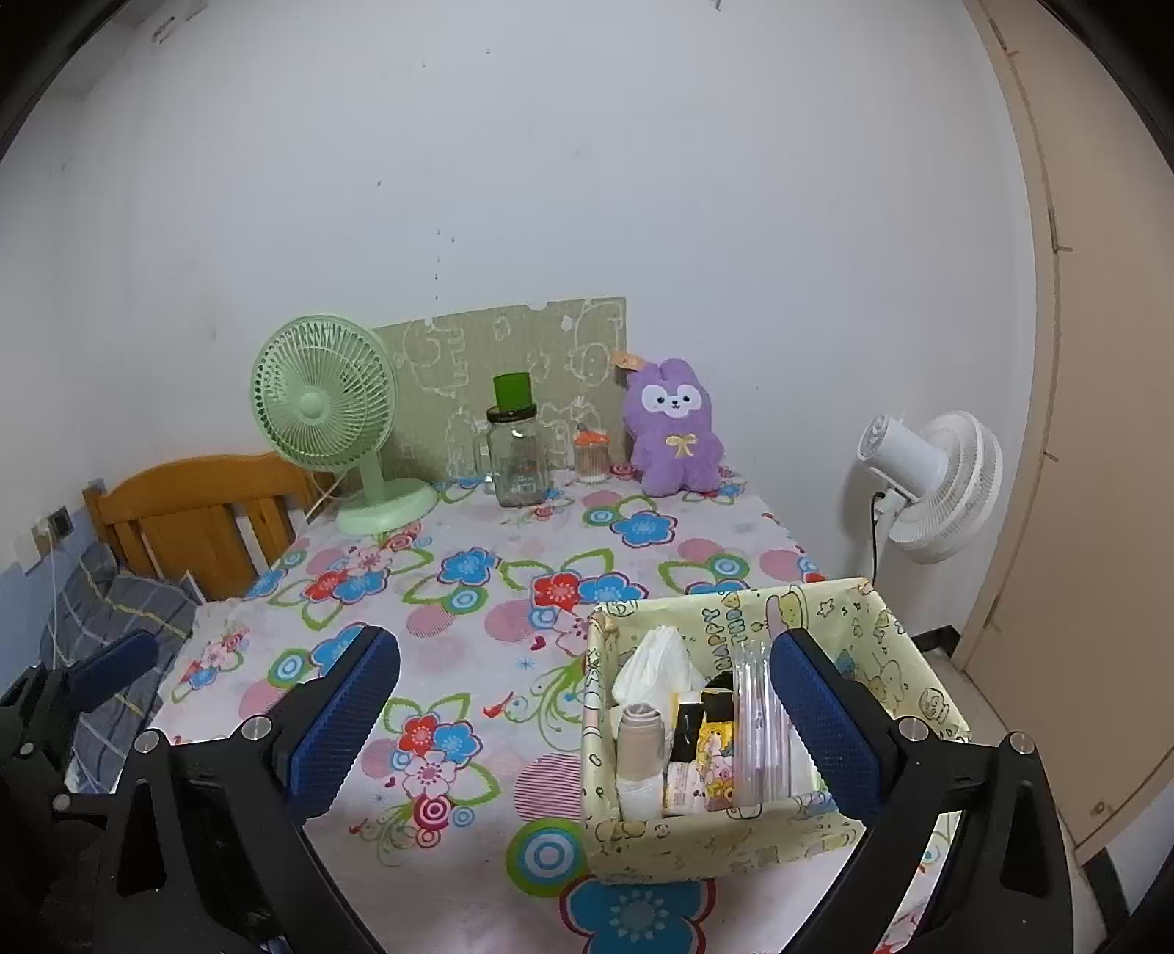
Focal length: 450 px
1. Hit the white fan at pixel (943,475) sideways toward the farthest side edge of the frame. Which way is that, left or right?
left
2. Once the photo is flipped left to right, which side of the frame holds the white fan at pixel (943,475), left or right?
left
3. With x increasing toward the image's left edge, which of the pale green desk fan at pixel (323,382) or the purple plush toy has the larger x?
the pale green desk fan
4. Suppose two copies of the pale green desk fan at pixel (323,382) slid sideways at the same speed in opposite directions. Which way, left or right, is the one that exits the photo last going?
right
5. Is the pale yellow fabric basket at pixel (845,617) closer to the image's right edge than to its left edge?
yes
